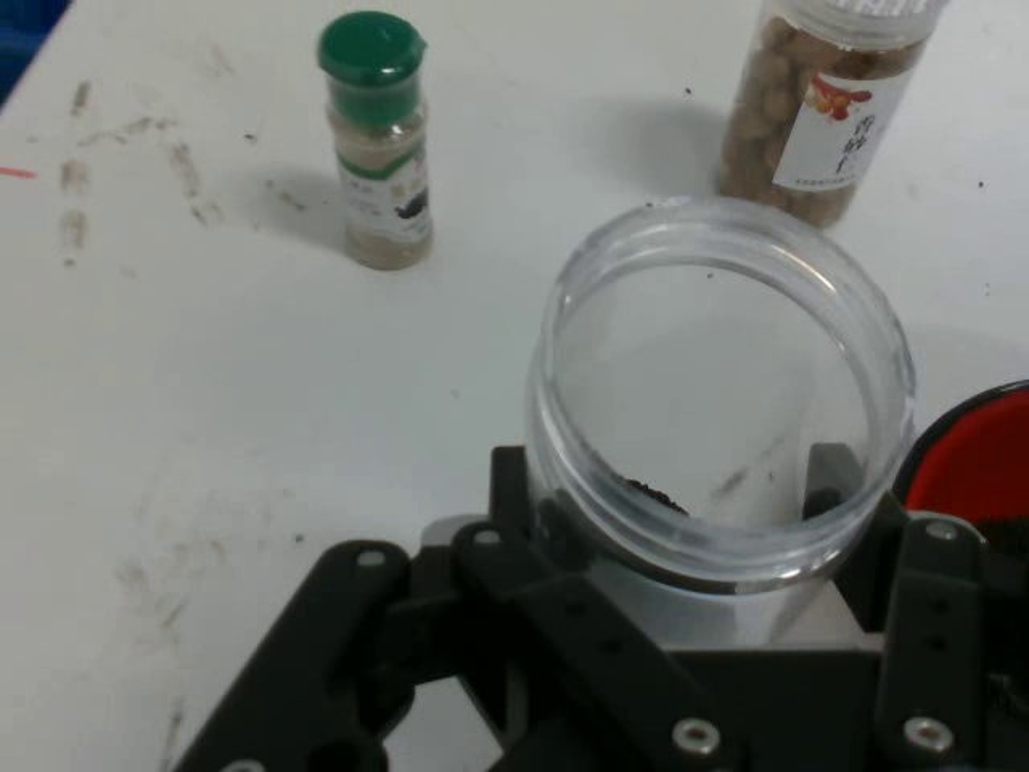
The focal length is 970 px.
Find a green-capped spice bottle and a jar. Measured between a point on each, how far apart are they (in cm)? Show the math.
Green-capped spice bottle: pixel (370, 49), depth ~ 33.5 cm
Jar: pixel (830, 65), depth ~ 35.5 cm
Gap across the image ~ 16.3 cm
Depth gap = 35.5 - 33.5 = 2.0 cm
Straight-line distance = sqrt(gap across the image**2 + depth gap**2) = sqrt(16.3**2 + 2.0**2) = 16.4 cm
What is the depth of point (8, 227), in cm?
41.9
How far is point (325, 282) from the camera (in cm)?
41.0
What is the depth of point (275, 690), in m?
0.110
